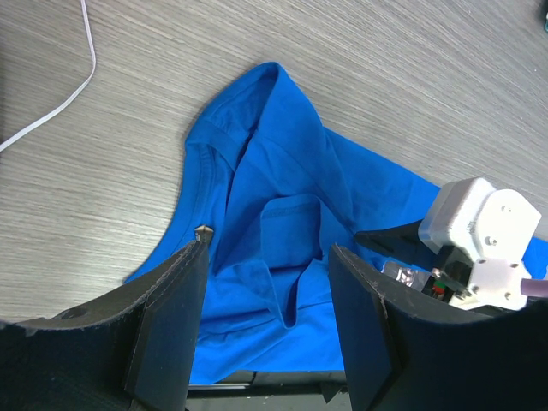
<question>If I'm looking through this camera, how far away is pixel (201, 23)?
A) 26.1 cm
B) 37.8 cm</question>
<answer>A</answer>
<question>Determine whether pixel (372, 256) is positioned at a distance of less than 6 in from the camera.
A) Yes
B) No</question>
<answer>B</answer>
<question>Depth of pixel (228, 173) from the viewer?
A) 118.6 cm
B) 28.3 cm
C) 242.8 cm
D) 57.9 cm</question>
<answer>B</answer>
